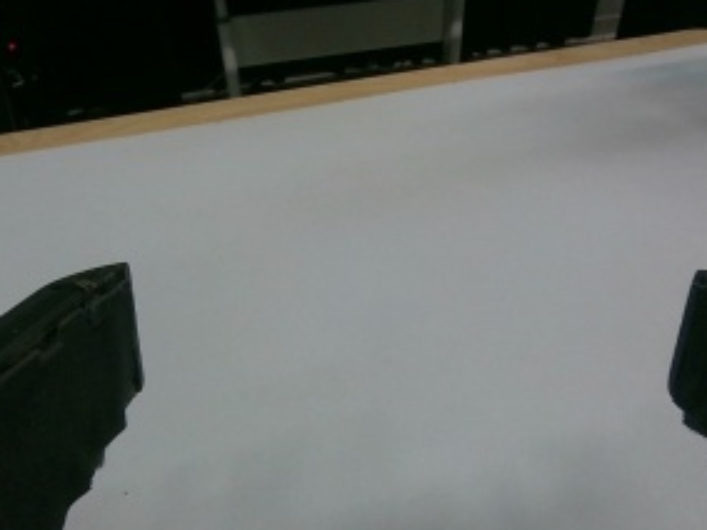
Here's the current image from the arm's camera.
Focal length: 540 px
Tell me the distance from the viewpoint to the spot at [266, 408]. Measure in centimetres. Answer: 20.0 cm
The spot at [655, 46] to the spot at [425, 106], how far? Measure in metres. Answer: 0.323 m
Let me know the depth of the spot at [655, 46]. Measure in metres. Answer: 0.573 m
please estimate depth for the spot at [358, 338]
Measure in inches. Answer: 8.9 in
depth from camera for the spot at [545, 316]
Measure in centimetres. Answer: 23.4 cm
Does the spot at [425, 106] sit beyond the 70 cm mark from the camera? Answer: nope
